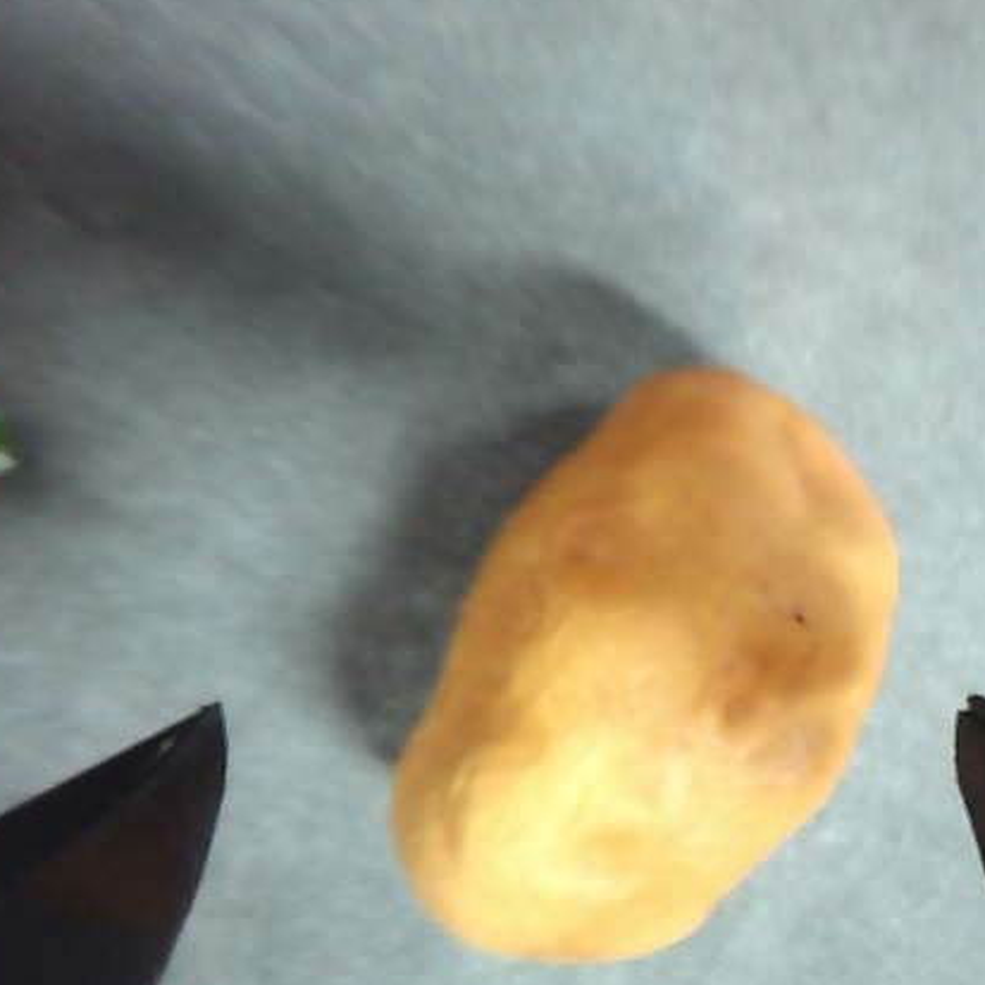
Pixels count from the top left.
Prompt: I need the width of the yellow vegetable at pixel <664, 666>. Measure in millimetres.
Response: Around 59 mm.

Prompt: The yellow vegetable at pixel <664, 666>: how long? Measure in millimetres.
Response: Around 89 mm.

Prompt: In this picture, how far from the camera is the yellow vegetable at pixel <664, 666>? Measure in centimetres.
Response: Around 14.3 cm.

